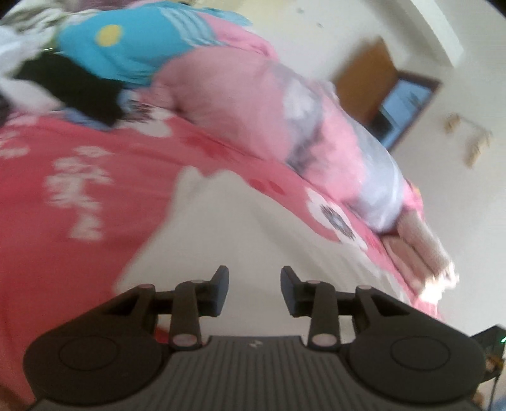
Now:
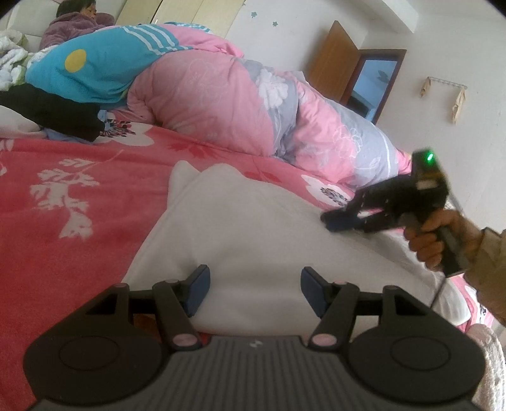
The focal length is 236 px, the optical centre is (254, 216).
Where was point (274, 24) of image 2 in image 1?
[319, 25]
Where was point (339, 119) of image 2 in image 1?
[356, 142]
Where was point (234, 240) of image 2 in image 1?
[220, 260]
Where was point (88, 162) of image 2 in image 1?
[104, 152]
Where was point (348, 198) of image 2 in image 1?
[346, 219]
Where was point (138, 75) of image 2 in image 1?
[169, 62]
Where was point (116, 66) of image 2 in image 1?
[148, 49]
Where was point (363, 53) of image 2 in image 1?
[400, 75]
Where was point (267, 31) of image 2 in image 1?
[310, 32]
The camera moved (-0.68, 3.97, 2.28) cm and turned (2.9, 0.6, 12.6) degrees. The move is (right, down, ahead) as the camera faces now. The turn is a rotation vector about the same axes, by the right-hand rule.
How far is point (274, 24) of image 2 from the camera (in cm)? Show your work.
Match in image 1: (319, 25)
Lens distortion: too large to triangulate
Estimated depth: about 194.4 cm
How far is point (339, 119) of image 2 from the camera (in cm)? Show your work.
Match in image 1: (356, 142)
Lens distortion: too large to triangulate
Estimated depth: about 64.4 cm
